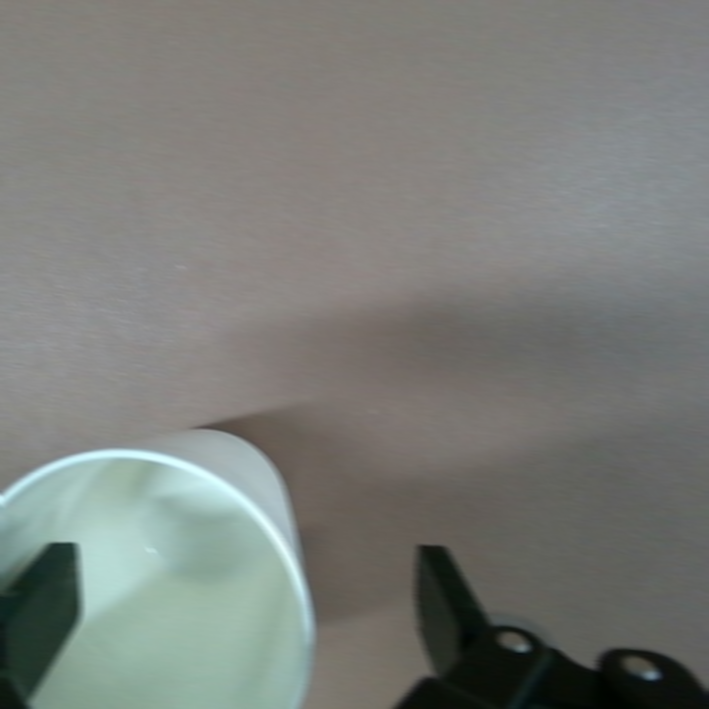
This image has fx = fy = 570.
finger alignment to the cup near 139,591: 3.6 centimeters to the left; 1.3 centimeters down
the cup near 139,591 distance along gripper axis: 1.7 centimeters
